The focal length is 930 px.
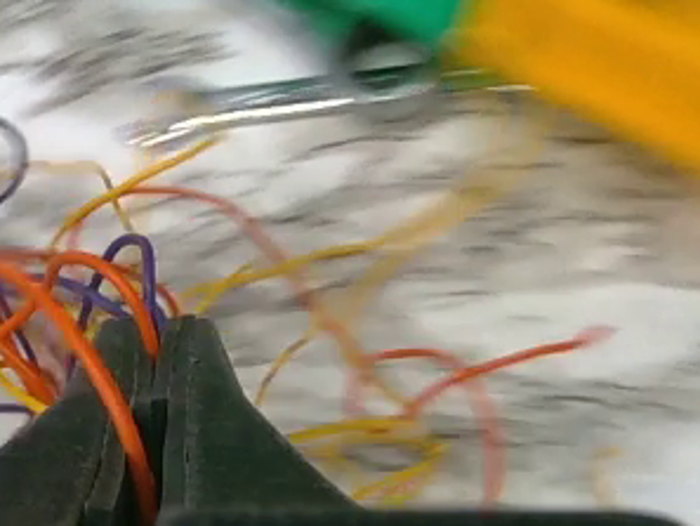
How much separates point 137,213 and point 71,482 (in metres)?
0.211

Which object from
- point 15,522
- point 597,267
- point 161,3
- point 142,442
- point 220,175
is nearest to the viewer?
point 15,522

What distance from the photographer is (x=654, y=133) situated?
0.732 feet

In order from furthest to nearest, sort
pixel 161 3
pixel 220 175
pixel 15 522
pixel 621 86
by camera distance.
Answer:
pixel 161 3 > pixel 220 175 > pixel 621 86 > pixel 15 522

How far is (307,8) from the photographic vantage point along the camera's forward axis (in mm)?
281

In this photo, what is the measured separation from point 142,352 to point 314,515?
92 mm

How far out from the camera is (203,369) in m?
0.116

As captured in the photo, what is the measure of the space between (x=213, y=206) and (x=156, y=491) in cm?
19.9

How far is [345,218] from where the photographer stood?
0.887 ft

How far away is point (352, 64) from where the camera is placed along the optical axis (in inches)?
10.71

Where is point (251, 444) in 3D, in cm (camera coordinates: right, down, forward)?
(-1.0, 1.8, 9.3)

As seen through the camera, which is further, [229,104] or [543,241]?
[229,104]

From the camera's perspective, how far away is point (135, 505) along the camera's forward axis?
84 mm

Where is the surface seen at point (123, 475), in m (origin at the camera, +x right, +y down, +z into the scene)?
(-0.021, 0.020, 0.084)

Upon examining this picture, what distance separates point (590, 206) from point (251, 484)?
19.4 cm

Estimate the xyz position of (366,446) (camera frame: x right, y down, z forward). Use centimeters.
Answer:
(0.4, 4.8, 24.8)

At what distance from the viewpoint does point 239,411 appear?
0.102 m

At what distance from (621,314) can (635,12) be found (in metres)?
0.076

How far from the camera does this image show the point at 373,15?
27.2 cm

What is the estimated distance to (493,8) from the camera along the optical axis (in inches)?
8.99

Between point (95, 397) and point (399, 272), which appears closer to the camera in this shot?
point (95, 397)

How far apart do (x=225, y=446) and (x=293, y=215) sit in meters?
0.186

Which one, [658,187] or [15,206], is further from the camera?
[15,206]
